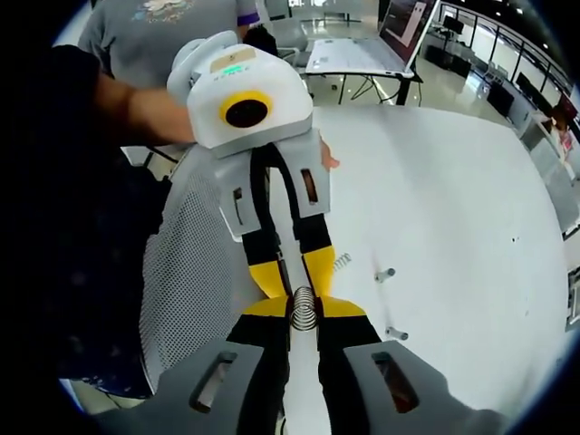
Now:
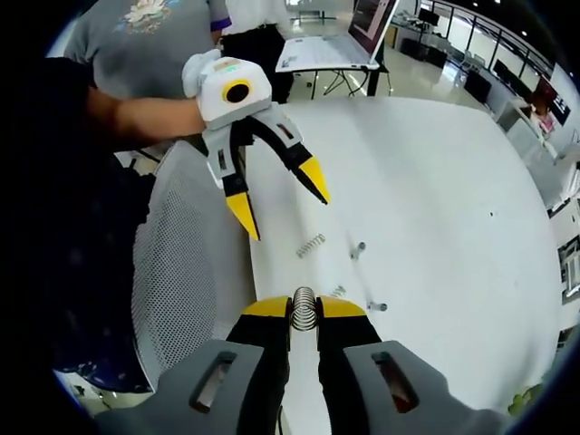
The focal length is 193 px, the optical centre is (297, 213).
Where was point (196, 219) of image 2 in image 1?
[214, 228]
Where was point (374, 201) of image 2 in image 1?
[403, 221]
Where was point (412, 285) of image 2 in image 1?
[432, 311]
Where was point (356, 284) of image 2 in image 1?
[378, 307]
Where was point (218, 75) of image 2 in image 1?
moved
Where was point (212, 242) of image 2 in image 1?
[230, 253]
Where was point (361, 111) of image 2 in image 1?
[391, 120]
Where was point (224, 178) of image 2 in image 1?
moved
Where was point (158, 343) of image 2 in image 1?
[166, 358]
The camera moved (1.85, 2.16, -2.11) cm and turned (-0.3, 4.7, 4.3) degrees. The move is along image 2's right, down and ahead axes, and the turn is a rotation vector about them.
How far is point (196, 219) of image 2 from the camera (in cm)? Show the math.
Same point in image 1: (214, 228)
Lens distortion: too large to triangulate
Depth ≈ 27.5 cm
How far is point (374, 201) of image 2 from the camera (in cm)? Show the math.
Same point in image 1: (403, 221)
Lens distortion: too large to triangulate
Depth ≈ 34.9 cm
